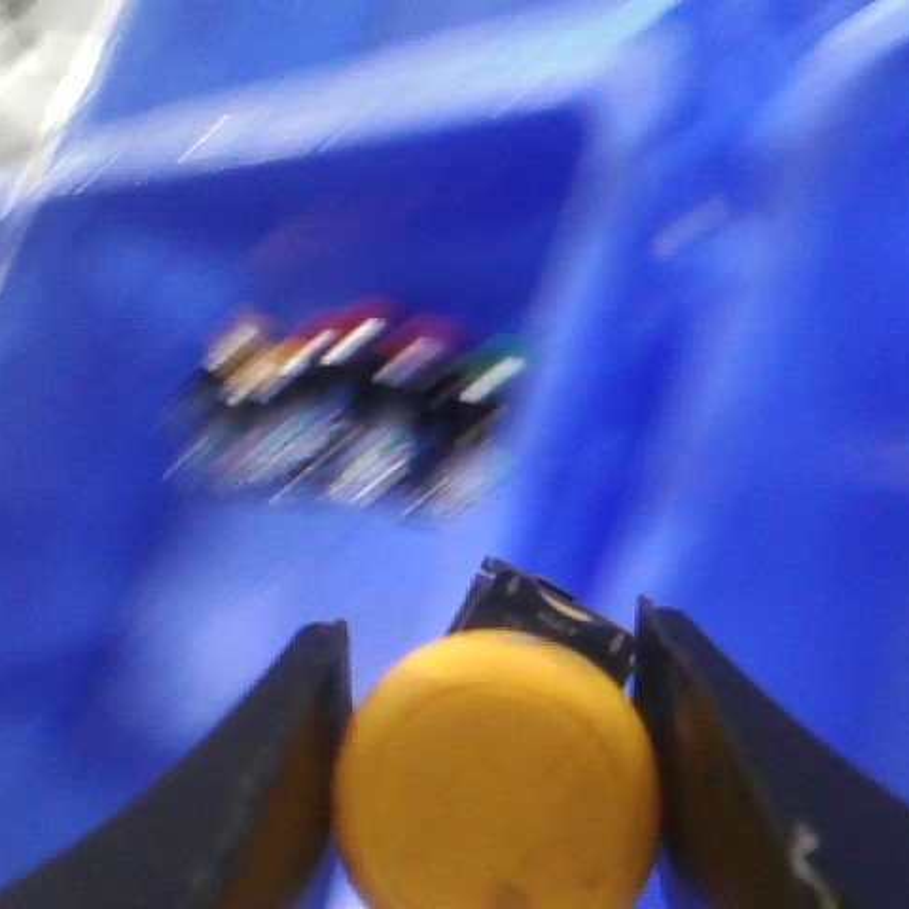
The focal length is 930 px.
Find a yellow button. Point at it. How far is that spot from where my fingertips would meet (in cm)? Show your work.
Where the fingertips would meet: at (499, 688), depth ≈ 11.7 cm
Yellow button: at (497, 767), depth ≈ 10.0 cm
Forward = object depth - fingertip depth = 10.0 - 11.7 = -1.7 cm
Right of the fingertips ≈ -0.1 cm
Down from the fingertips ≈ 0.4 cm
Total distance = √(forward² + right² + down²) = √((-1.7)² + (-0.1)² + 0.4²) = 1.7 cm
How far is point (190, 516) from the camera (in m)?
0.611
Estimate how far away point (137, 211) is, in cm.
51.2
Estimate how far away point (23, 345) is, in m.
0.555
